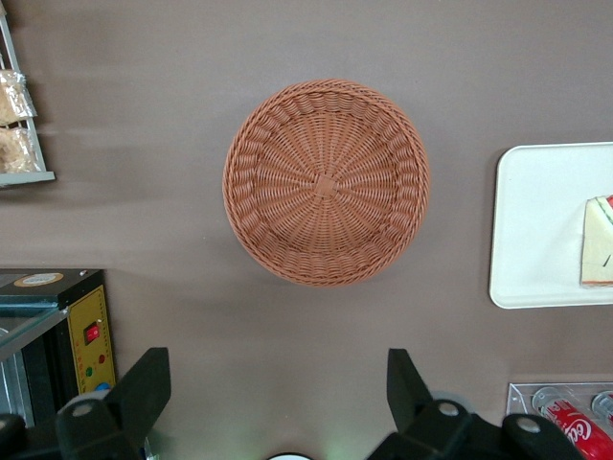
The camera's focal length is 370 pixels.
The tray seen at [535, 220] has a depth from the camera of 23.4 inches.
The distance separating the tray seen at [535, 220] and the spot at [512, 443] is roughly 23.5 inches.
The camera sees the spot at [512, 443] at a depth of 3.6 inches.
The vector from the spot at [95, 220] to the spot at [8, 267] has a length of 6.7 inches.
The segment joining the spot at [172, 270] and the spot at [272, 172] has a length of 9.2 inches.
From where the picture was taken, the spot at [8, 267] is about 23.9 inches away.
